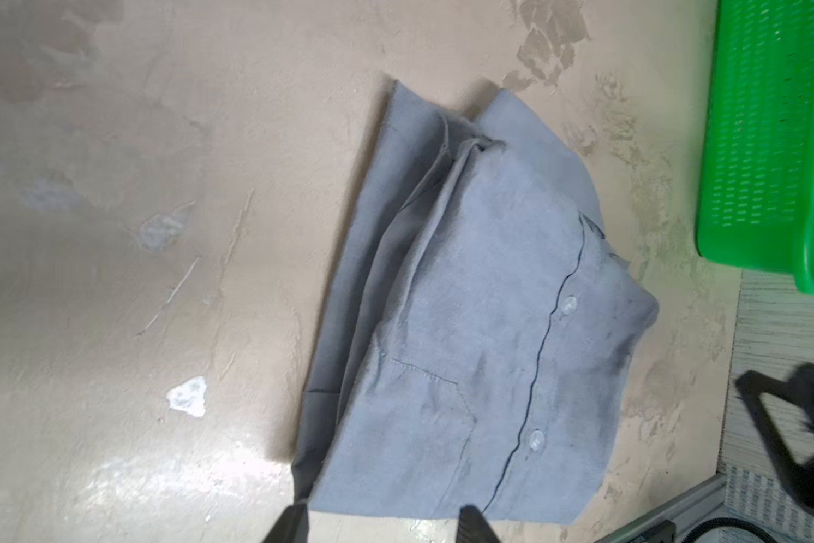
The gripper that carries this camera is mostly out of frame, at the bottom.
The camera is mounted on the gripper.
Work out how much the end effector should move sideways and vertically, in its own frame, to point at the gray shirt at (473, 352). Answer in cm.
Right by 5.7 cm, then down by 2.8 cm.

